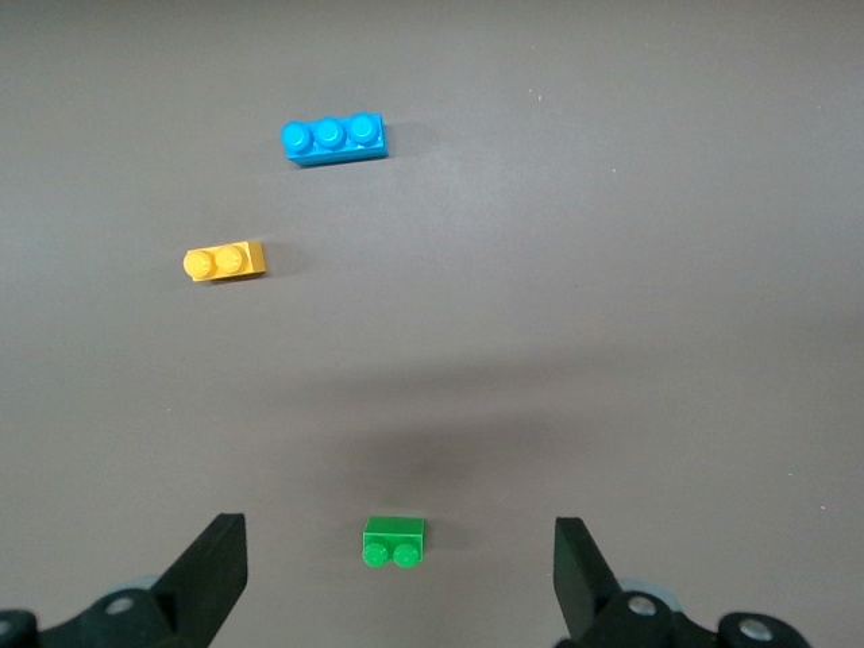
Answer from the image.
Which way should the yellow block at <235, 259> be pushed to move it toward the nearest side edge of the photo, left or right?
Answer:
left
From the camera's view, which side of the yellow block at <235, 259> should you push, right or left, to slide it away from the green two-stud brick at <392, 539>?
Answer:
right
